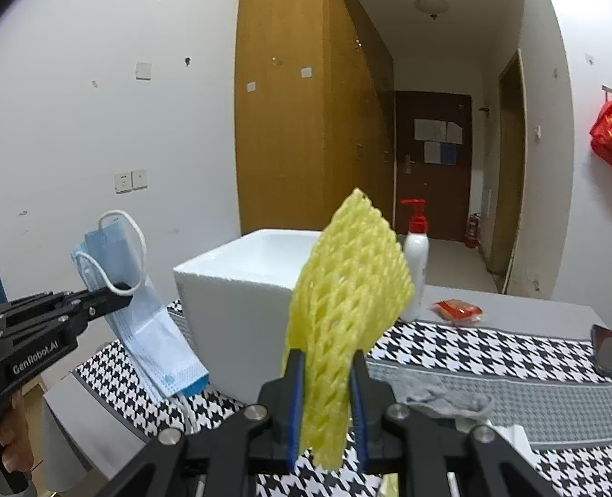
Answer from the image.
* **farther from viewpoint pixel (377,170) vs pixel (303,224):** pixel (377,170)
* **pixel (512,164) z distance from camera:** 209 cm
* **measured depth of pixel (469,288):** 220 cm
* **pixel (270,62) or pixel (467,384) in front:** pixel (467,384)
